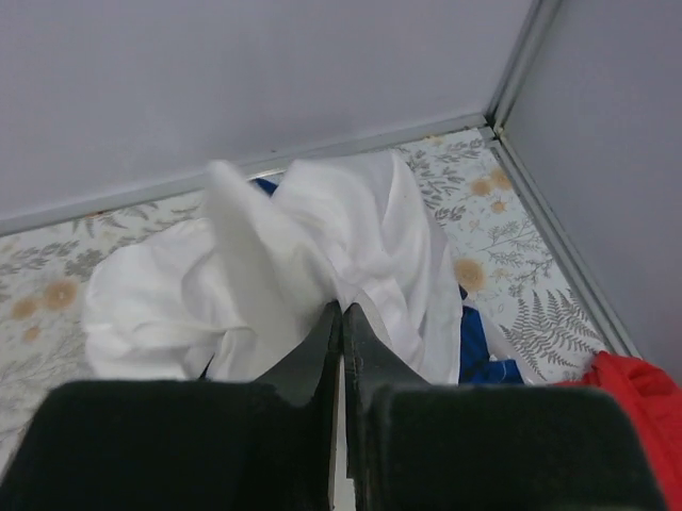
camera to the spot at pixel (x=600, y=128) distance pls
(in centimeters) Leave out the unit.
48.6

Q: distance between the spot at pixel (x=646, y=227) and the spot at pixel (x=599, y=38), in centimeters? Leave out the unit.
21.5

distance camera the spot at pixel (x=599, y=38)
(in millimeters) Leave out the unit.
454

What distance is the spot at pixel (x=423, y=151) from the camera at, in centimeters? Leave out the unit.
62.2

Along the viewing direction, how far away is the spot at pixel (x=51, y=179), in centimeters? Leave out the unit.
53.1

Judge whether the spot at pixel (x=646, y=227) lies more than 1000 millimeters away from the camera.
No

